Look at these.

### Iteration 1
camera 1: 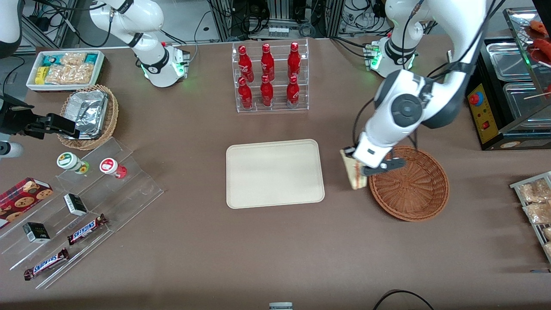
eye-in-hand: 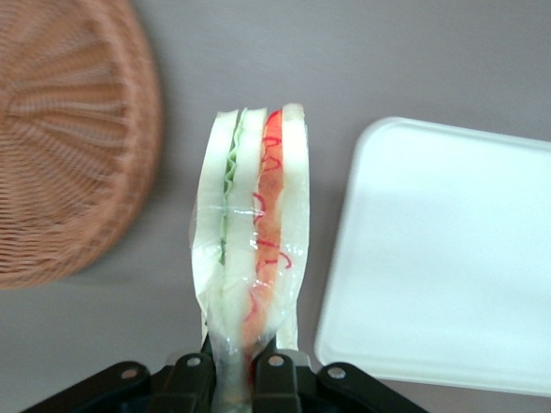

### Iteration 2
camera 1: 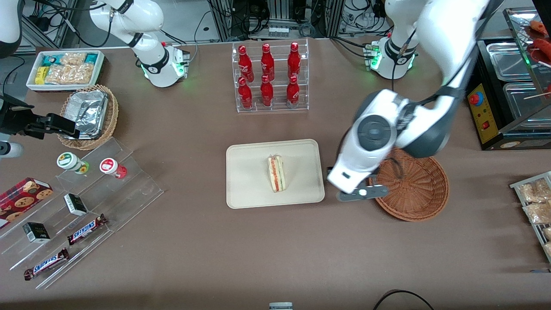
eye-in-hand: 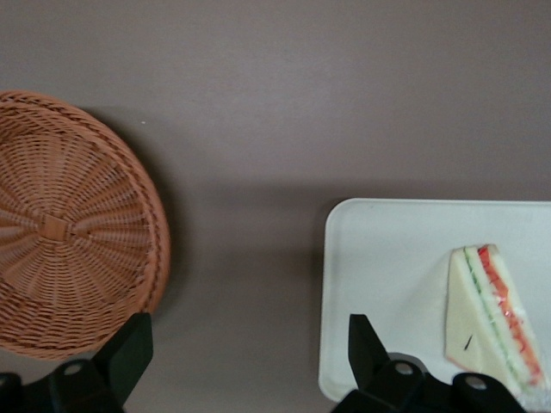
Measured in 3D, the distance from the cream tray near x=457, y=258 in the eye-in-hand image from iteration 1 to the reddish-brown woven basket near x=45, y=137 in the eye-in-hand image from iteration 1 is 15.7in.
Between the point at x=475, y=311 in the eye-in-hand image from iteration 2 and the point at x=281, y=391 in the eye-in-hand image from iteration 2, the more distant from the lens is the point at x=281, y=391 in the eye-in-hand image from iteration 2.
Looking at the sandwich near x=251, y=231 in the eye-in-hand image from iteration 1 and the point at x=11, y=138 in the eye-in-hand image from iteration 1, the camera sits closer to the sandwich near x=251, y=231 in the eye-in-hand image from iteration 1.
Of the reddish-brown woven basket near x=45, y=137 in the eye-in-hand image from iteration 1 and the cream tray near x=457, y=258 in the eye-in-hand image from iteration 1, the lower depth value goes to the reddish-brown woven basket.
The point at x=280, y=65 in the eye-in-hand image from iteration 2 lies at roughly 13.9in from the camera.
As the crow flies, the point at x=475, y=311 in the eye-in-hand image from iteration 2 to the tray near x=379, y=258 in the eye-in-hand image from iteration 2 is 4.5in.
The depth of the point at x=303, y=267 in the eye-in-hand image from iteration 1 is 5.7in.
